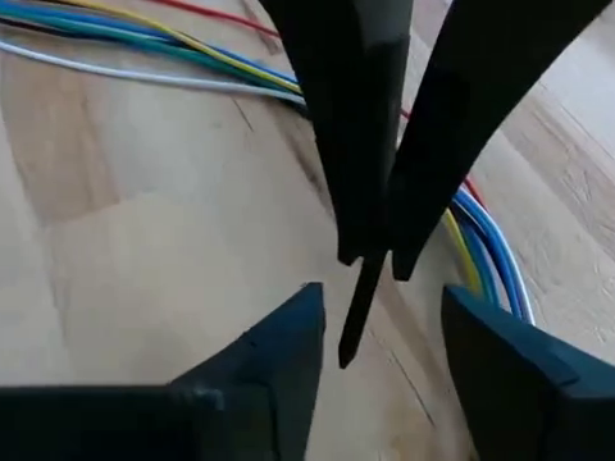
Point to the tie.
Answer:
[363,307]

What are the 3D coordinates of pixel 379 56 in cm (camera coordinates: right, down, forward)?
(1.3, -3.0, 7.1)

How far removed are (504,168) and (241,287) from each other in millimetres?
112

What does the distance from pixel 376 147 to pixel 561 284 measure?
10.2 centimetres

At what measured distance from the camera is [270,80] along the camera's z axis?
17.4 cm

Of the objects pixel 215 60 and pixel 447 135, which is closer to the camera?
pixel 447 135

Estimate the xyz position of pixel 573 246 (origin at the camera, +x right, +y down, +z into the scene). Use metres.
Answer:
(0.099, 0.006, 0.145)

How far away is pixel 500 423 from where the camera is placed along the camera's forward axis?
2.79 inches

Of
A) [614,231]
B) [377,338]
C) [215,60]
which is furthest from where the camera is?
[215,60]

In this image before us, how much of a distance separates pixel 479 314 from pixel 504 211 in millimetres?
84

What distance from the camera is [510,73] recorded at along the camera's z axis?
5.8 cm

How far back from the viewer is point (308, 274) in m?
0.14

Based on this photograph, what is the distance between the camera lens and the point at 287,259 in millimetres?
140

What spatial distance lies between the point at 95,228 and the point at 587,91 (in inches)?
8.53

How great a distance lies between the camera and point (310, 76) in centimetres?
7.2

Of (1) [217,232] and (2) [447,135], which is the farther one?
(1) [217,232]

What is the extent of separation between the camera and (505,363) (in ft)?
0.23

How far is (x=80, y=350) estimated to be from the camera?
125 mm
